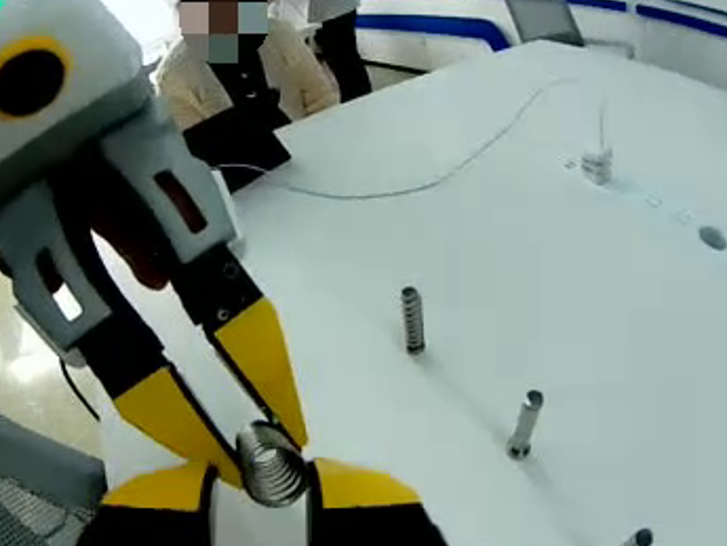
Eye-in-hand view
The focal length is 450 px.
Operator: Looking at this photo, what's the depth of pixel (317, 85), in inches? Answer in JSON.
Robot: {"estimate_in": 40.5}
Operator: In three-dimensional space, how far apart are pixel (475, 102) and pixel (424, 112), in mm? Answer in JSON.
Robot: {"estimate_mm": 97}
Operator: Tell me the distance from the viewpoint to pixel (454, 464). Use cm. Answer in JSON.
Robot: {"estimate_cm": 26.4}
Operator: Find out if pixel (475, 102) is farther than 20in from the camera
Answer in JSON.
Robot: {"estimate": true}
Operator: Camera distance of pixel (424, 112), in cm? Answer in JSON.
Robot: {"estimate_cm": 72.5}
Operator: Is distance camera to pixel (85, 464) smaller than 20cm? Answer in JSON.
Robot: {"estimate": false}
